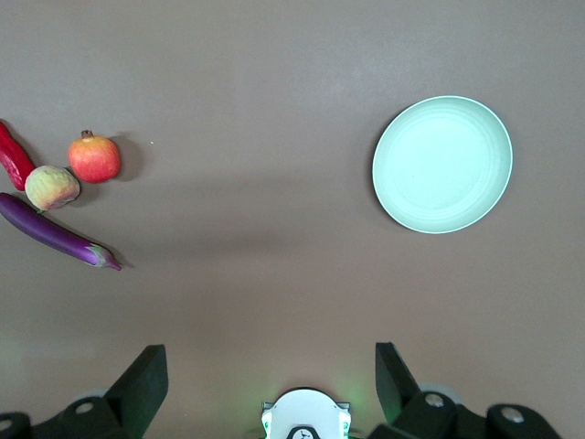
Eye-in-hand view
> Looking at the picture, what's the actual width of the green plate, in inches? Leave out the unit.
8.8
